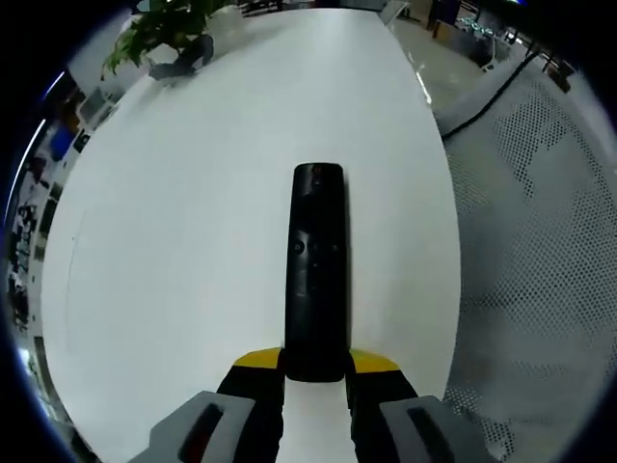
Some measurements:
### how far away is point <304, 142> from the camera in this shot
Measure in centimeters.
17 cm or so.

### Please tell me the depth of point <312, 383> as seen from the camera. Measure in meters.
Looks like 0.12 m.

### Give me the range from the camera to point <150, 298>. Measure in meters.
Depth: 0.14 m.

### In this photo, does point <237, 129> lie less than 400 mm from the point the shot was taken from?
yes

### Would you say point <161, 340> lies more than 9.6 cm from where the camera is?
yes

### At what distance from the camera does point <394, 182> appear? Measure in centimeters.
15 cm, roughly.

